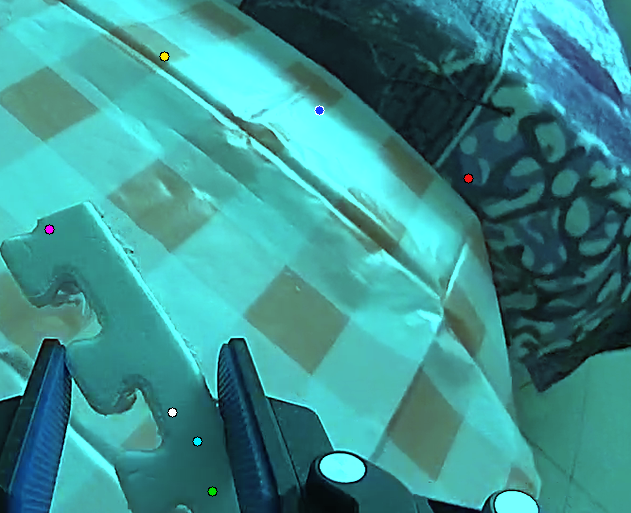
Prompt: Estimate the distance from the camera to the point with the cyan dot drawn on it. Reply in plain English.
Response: Roughly 117 mm.

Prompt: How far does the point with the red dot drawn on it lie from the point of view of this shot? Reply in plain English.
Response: Approximately 580 mm.

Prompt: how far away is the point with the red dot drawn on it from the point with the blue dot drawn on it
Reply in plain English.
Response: It comes to 178 mm.

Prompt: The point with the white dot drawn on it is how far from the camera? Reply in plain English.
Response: Maybe 117 mm.

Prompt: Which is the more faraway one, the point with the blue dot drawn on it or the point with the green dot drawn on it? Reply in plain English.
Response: The point with the blue dot drawn on it is further away.

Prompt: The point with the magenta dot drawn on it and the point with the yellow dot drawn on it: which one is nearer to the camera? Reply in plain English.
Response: The nearer one is the point with the magenta dot drawn on it.

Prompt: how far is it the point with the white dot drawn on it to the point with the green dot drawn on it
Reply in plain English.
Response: It's about 19 mm.

